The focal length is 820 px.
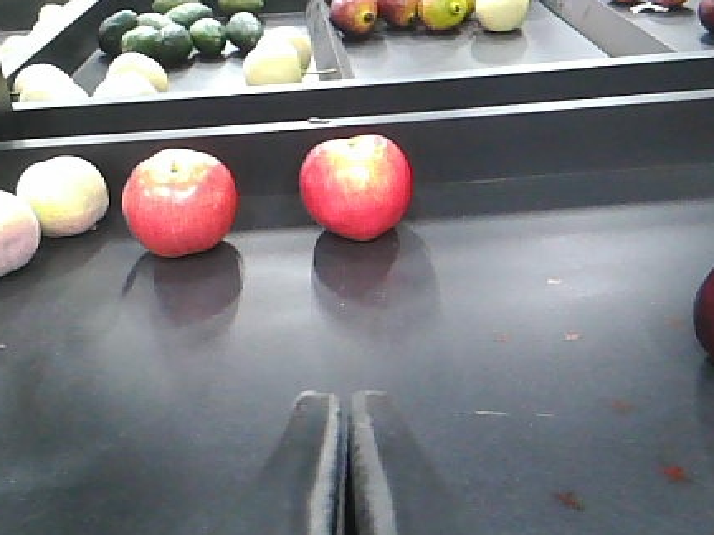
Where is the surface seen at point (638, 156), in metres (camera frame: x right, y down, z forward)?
(0.284, -0.113, 0.832)

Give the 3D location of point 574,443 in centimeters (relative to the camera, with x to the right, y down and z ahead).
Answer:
(12.9, 10.5, 49.3)

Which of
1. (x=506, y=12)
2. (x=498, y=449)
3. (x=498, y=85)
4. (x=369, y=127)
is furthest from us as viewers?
(x=506, y=12)

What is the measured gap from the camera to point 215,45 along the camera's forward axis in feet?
4.233

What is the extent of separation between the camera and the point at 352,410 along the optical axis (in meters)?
0.110

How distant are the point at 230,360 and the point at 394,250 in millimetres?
201

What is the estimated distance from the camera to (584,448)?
0.489 m

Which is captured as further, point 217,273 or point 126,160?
point 126,160

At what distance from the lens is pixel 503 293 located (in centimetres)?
64.9

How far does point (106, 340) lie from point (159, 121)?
36.2 cm

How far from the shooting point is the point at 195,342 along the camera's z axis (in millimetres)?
613

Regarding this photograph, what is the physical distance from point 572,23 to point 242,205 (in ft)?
2.582

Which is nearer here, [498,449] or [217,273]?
[498,449]

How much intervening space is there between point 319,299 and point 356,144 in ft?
0.505

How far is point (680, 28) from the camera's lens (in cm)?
127.8

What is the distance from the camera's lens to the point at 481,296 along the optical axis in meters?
0.646

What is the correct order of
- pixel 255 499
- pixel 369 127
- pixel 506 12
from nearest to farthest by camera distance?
pixel 255 499
pixel 369 127
pixel 506 12

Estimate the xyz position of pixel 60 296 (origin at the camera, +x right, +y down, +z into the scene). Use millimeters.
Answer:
(-248, 24, 682)

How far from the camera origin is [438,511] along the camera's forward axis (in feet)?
0.284

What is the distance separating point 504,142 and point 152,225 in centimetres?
35.9

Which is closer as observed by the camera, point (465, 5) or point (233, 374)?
point (233, 374)

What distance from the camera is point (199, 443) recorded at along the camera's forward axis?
515mm

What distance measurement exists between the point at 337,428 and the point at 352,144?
634mm
